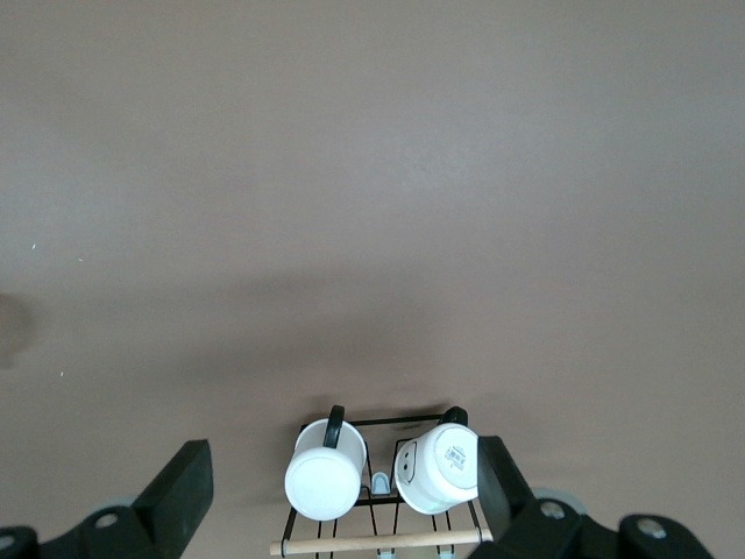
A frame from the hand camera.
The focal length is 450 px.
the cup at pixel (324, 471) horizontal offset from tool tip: Left: 4 cm.
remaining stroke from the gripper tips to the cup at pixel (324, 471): 30 cm.
